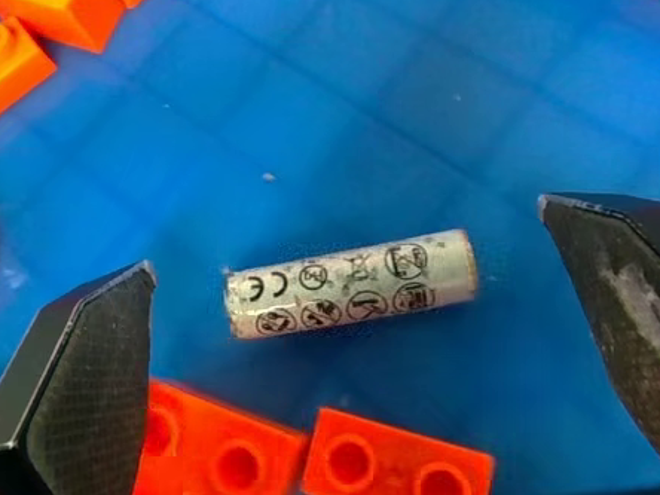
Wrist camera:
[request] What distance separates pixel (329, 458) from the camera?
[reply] Depth: 4.1 inches.
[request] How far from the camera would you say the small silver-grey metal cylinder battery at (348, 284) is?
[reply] 4.5 inches, roughly.
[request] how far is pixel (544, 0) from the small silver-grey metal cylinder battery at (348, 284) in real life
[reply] I'd say 3.5 inches.
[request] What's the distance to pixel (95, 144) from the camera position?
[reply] I'd say 5.5 inches.
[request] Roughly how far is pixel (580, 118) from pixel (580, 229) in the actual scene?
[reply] They're about 2.1 inches apart.
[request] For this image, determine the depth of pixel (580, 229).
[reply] The depth is 3.7 inches.
